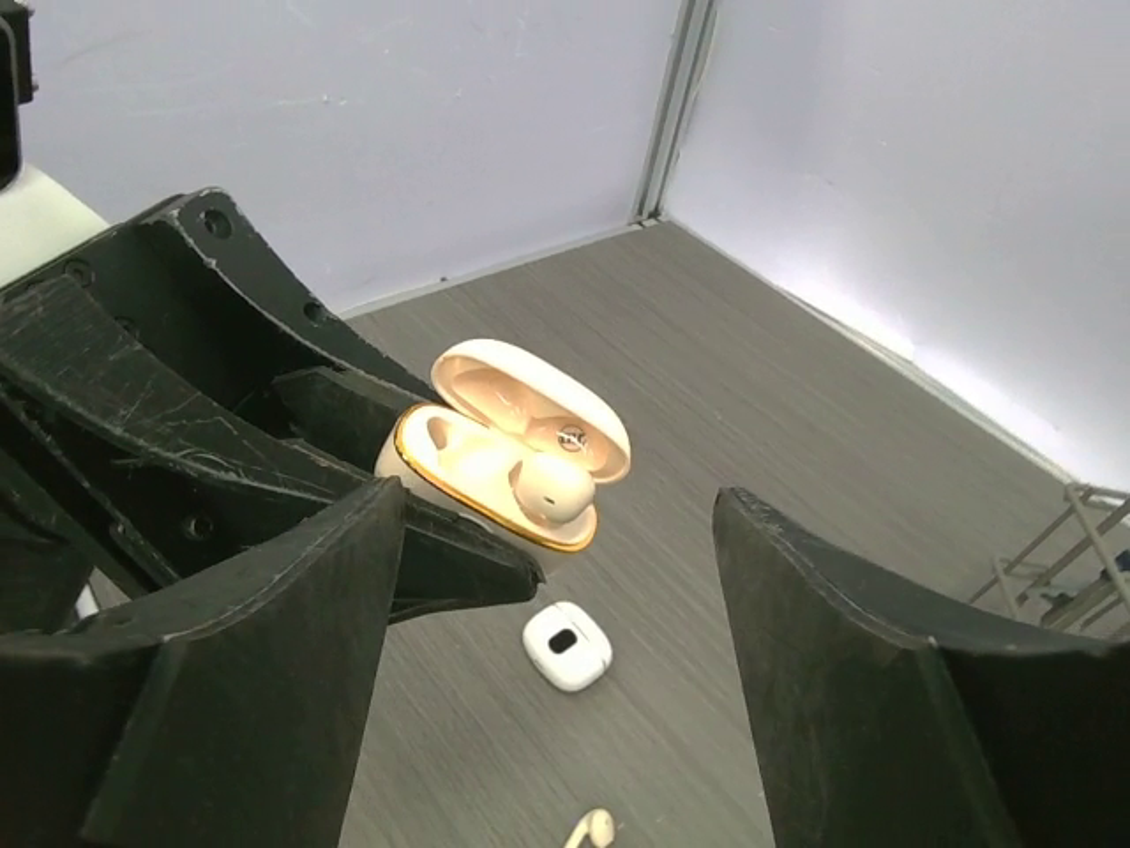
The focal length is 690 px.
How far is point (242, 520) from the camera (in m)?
0.16
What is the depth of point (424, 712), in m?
0.39
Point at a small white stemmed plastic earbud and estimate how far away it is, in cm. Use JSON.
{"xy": [555, 490], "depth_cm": 15.6}
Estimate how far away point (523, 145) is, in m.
0.75
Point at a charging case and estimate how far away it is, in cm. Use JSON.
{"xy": [512, 407], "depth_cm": 16.9}
